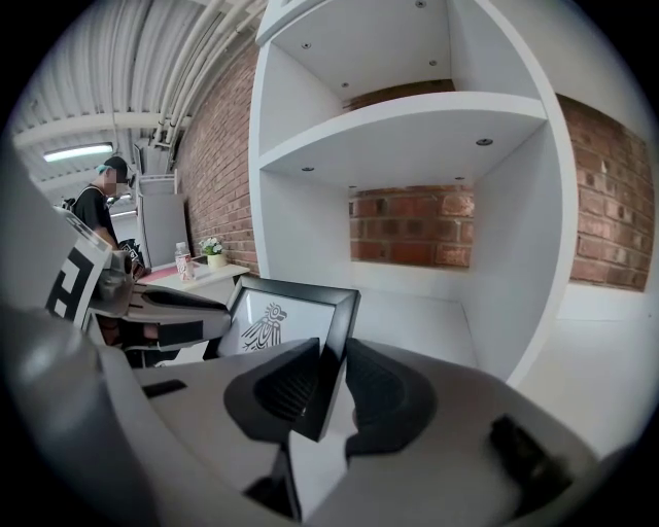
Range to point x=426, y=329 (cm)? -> 21 cm.
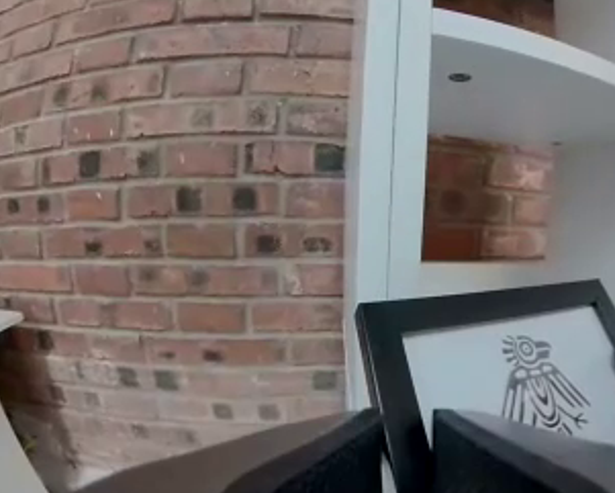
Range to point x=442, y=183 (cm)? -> 43 cm.
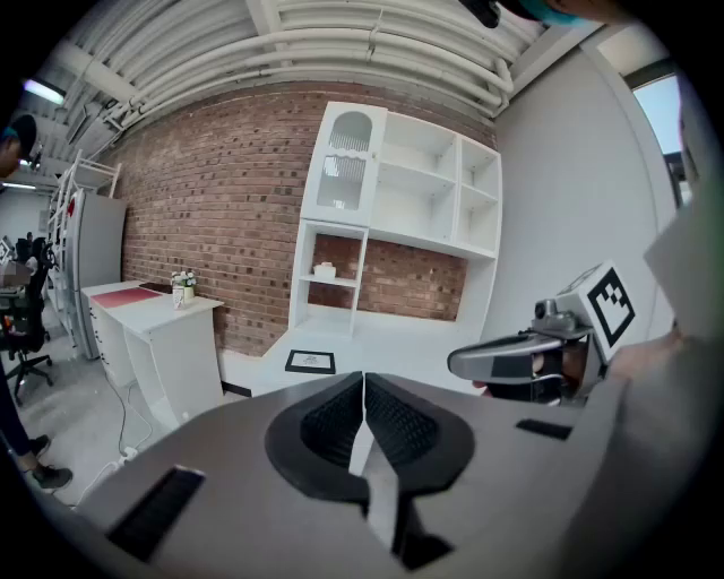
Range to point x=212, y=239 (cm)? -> 93 cm.
